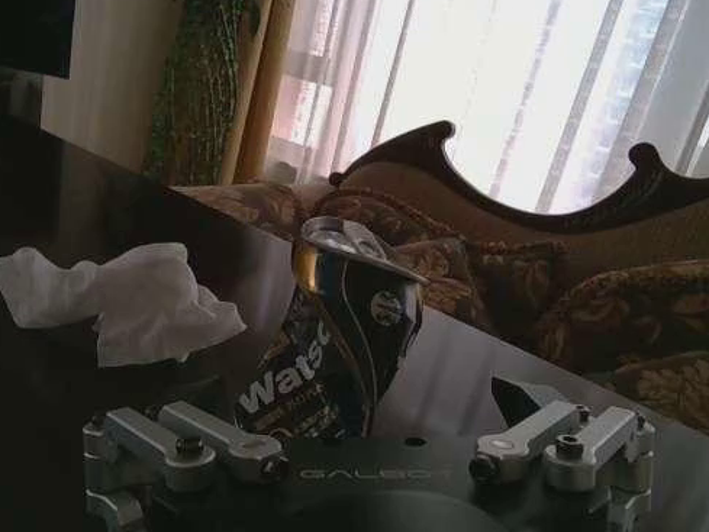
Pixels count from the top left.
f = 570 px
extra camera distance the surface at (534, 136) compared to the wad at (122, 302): 1.8 m.
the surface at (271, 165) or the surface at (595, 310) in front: The surface at (595, 310).
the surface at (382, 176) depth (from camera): 1.7 m.
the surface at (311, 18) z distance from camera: 2.5 m.
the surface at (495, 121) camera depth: 2.1 m.
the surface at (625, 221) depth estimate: 1.4 m.
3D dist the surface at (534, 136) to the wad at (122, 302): 2.0 m.
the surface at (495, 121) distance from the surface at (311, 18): 1.0 m.
